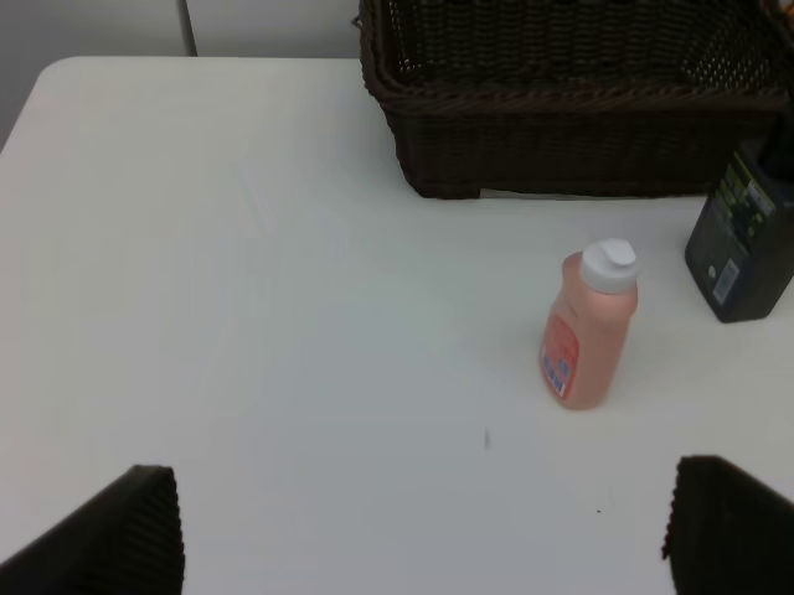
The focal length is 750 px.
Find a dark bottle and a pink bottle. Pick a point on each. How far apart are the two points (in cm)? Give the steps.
Dark bottle: pixel (741, 231), depth ~ 44.9 cm
Pink bottle: pixel (588, 325), depth ~ 38.8 cm
Difference in the image plane ~ 11.7 cm
Depth difference = 44.9 - 38.8 = 6.1 cm
Distance = sqrt(difference in the image plane**2 + depth difference**2) = sqrt(11.7**2 + 6.1**2) = 13.2 cm
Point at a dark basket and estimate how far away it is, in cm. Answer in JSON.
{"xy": [570, 101], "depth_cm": 46.9}
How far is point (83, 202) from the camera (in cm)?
55.0
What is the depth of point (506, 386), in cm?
45.2
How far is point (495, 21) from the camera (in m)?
0.652
